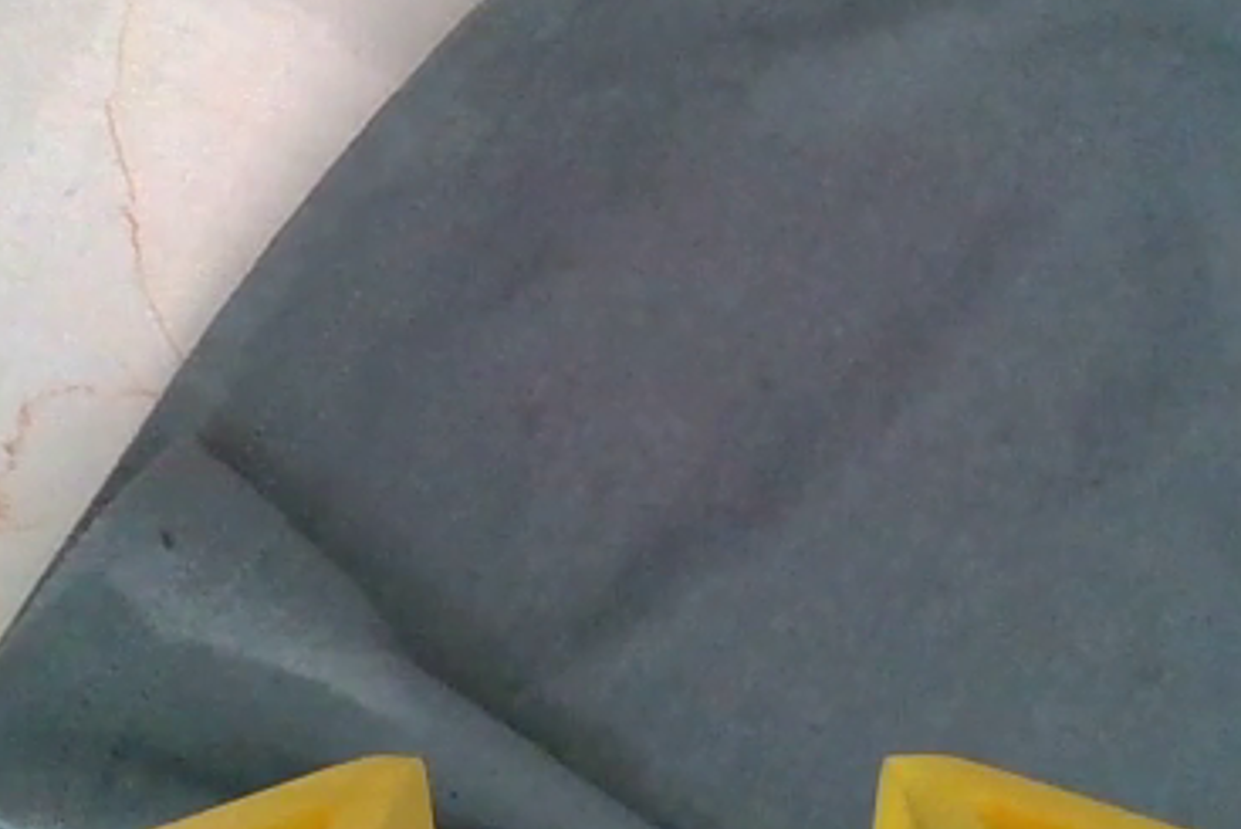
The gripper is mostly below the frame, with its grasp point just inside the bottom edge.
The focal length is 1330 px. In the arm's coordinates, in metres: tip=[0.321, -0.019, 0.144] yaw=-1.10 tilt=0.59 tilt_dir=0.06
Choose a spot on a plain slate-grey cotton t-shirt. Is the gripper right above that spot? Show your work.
Plain slate-grey cotton t-shirt: at (1033, 262)
Going straight down, the gripper lands at: (455, 614)
Error right in the picture ≈ 0.103 m
Error up in the picture ≈ 0.060 m
Picture right, in the arm's axes = (cos(yaw), sin(yaw)) = (cos(-1.10), sin(-1.10)) = (0.454, -0.891)
Picture up, in the arm's axes = (-sin(yaw), cos(yaw)) = (0.891, 0.454)
Move = error right × picture right + error up × picture up = 0.103 × (0.454, -0.891) + 0.060 × (0.891, 0.454) = (0.100, -0.065) m
Target = tip + move = (0.321, -0.019) + (0.100, -0.065) = (0.421, -0.084) m
Length of the move = √(0.100² + (-0.065)²) = 0.119 m
Lined up (within 0.02 m)? 0.119 ≥ 0.02, so no
